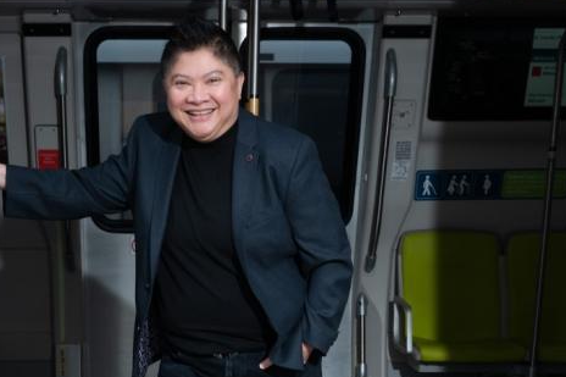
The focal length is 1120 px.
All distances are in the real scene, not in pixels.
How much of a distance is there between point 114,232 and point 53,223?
32 centimetres

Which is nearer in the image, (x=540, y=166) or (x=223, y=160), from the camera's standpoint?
(x=223, y=160)

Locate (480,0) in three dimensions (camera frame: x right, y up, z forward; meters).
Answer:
(0.94, 0.90, 5.57)

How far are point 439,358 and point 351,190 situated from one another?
0.98 metres

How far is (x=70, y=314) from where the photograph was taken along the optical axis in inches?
230

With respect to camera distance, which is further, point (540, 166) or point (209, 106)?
point (540, 166)

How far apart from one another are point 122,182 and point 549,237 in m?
3.34

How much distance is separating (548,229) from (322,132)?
48.2 inches

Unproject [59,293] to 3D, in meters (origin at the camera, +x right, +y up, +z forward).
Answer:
(-1.18, -0.55, 5.82)

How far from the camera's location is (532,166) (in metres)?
6.11

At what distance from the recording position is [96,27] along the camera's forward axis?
5.71 meters

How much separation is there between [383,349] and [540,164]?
50.5 inches

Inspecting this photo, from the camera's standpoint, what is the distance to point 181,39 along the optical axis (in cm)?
298

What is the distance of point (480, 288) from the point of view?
6107 mm

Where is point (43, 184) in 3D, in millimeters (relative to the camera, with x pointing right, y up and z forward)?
(-682, 11, 3160)

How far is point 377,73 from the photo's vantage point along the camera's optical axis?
5858 mm

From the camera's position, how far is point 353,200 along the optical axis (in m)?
5.99

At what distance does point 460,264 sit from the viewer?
6.10 meters

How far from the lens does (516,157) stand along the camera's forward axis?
6079mm

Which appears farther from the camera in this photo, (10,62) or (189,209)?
(10,62)

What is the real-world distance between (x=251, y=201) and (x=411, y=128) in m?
3.01
